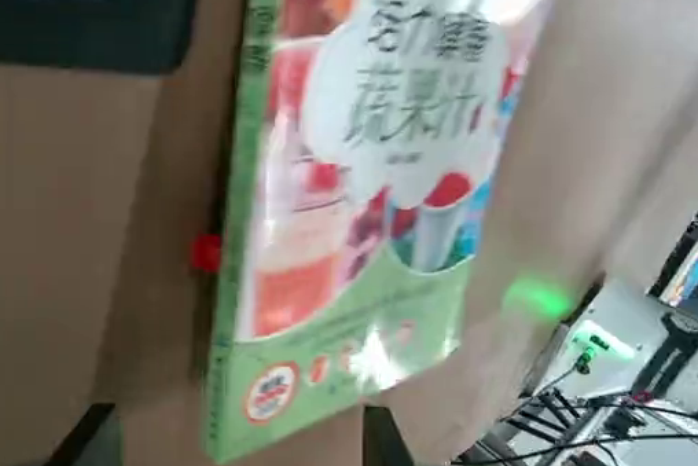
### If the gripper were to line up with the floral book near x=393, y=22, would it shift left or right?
right

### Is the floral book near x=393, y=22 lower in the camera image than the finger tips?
no

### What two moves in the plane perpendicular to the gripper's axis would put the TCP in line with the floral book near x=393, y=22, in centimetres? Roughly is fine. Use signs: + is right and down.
5, -13

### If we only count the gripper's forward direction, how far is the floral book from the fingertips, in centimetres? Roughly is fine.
5

